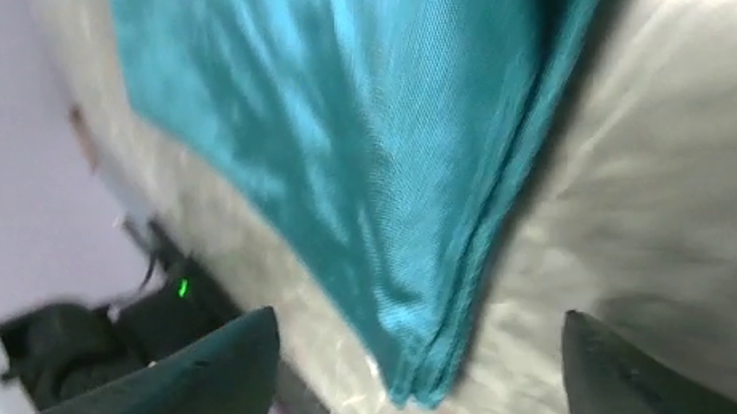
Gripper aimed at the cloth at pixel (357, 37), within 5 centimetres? Yes
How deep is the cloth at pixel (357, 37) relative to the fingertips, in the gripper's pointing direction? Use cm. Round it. 7 centimetres
